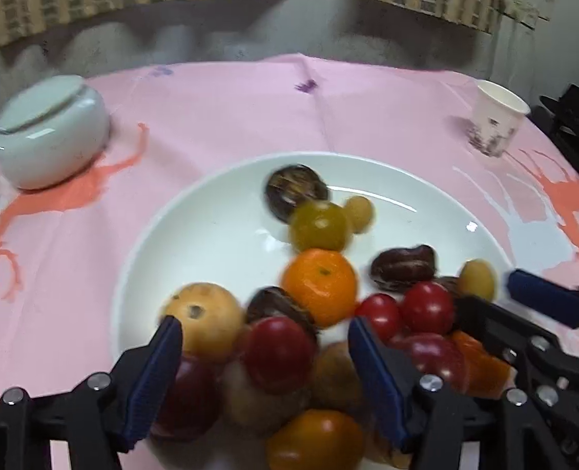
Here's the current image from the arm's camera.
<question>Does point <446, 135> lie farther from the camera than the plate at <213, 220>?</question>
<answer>Yes</answer>
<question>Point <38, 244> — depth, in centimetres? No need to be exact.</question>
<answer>20 cm</answer>
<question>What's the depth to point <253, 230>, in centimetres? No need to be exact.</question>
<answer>22 cm</answer>
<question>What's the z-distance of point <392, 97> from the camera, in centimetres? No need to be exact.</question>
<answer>39 cm</answer>
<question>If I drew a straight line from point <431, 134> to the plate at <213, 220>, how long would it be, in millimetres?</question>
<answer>279 mm</answer>
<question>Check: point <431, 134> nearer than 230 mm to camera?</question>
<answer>No</answer>
